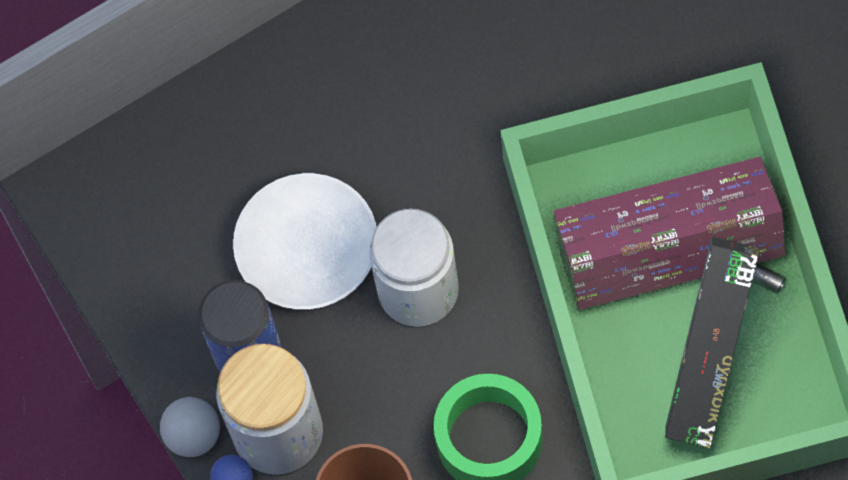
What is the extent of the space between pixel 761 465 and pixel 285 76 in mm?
625

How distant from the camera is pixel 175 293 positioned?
2.922 meters

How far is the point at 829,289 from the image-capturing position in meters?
2.803

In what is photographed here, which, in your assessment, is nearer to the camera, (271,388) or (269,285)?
(271,388)

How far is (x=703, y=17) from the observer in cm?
299.1

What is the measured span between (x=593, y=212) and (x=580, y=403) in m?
0.190

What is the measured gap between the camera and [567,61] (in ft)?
9.787

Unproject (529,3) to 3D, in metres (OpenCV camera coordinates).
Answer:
(0.106, -0.237, 3.008)

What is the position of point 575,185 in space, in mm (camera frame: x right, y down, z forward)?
(148, -53, 2933)

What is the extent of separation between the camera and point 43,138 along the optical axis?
295.1 cm

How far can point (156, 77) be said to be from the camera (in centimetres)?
298.1

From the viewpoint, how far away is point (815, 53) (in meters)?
2.970

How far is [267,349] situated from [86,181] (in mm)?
339

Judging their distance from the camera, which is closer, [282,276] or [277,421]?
[277,421]

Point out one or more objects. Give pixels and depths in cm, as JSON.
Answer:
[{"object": "can", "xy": [235, 320], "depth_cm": 277.8}]

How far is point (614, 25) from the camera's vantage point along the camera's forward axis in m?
2.994

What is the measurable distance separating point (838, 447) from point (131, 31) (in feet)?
2.545
